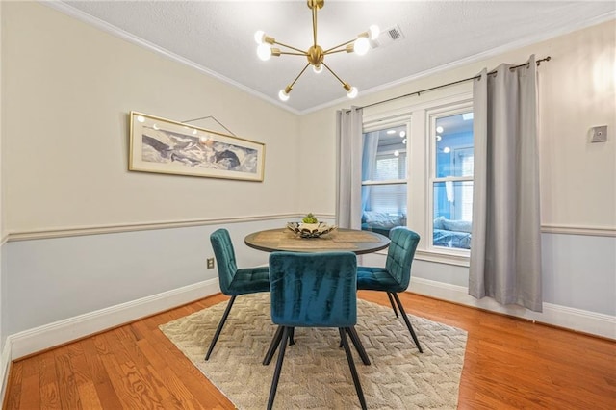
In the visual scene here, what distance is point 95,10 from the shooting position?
1812mm

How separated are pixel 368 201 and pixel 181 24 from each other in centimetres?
267

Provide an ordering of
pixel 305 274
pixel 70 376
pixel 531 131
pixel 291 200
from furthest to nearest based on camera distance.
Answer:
1. pixel 291 200
2. pixel 531 131
3. pixel 70 376
4. pixel 305 274

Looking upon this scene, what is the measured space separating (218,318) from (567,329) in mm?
2920

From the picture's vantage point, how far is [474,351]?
67.6 inches

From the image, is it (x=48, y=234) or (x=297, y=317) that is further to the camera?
(x=48, y=234)

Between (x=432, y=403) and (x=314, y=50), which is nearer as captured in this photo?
(x=432, y=403)

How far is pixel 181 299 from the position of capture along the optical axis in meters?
2.45

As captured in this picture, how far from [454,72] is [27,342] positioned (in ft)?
13.7

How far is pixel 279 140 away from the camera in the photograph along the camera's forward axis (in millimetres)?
3545

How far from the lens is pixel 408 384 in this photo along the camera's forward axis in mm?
1406

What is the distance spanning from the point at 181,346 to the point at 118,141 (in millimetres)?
1711

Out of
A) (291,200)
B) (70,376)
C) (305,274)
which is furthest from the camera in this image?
(291,200)

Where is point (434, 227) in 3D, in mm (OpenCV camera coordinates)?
(1428, 255, 2768)

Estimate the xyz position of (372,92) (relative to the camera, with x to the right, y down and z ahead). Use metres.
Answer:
(0.81, -1.42, 3.11)

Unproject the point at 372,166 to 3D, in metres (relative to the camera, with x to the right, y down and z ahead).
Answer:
(0.85, -0.51, 3.27)

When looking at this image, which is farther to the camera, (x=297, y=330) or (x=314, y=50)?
(x=297, y=330)

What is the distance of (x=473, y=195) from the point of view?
93.0 inches

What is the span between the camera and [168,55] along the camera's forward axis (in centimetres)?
232

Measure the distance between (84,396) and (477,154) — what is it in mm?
3331

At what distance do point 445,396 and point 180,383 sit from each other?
4.85ft

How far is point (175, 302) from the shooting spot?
7.89 feet

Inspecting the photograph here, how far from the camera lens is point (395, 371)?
1.51 m
